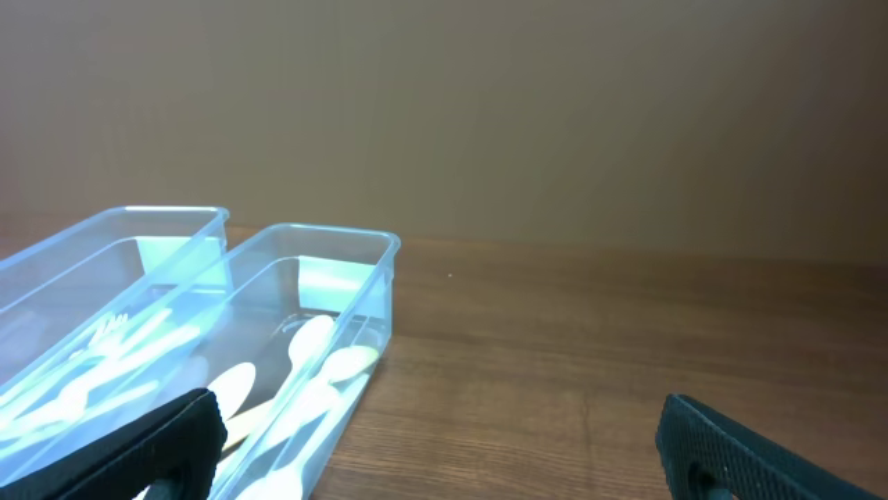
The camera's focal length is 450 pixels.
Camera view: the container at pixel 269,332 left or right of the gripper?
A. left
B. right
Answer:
A.
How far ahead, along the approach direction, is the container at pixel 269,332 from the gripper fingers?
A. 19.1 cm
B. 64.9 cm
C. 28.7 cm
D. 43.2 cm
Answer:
C.
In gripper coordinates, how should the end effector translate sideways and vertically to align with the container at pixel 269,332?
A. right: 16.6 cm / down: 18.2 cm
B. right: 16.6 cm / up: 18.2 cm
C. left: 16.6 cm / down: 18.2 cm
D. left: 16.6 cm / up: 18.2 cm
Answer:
C.
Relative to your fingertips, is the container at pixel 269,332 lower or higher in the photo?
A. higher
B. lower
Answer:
A.
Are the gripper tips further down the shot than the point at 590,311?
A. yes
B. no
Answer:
A.
